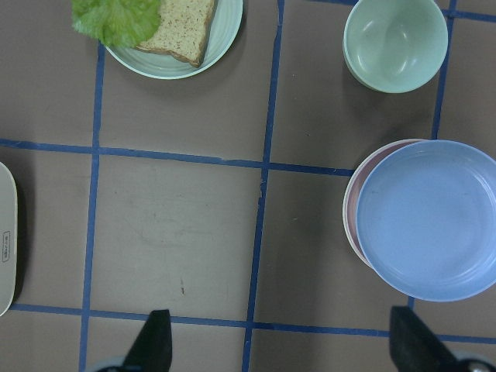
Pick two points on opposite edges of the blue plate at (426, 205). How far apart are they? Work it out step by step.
True size ≈ 20.5 cm
Opposite edges: (426, 141), (426, 299)
Size in pixels = 299 - 141 = 158 px
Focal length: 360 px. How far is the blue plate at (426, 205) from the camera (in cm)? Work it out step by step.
Depth = focal length · true size / size in pixels = 360 · 20.5 / 158 = 46.7 cm
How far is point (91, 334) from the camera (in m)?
0.529
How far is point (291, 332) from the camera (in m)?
0.540
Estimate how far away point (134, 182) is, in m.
0.513
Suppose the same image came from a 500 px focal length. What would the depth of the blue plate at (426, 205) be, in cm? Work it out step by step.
Depth = focal length · true size / size in pixels = 500 · 20.5 / 158 = 64.9 cm
